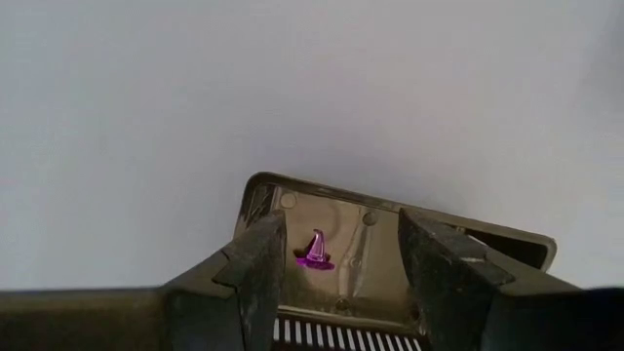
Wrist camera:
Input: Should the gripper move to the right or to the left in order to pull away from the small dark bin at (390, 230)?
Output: left
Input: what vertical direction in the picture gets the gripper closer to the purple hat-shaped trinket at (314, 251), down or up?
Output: down
